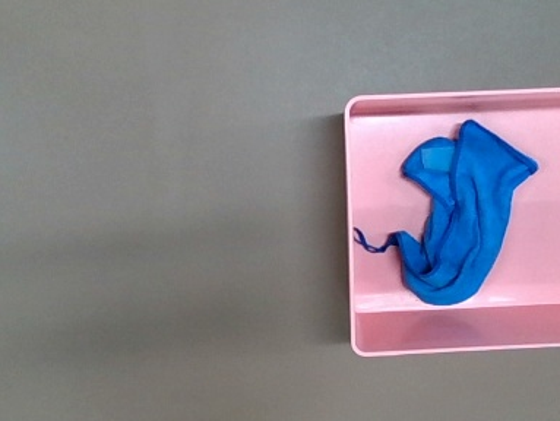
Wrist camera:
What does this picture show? It shows a rumpled blue cloth lying inside a pink tray on a grey surface.
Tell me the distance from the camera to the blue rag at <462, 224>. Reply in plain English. Roughly 589 millimeters from the viewpoint.
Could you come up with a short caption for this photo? A crumpled blue cloth rests in a pink tray.
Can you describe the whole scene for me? A pink tray with raised sides sits on a plain grey surface, partly cut off by the right edge of the photo. Inside it lies a crumpled blue cloth with a small loop at one end. The left side of the view is empty apart from some soft shadows.
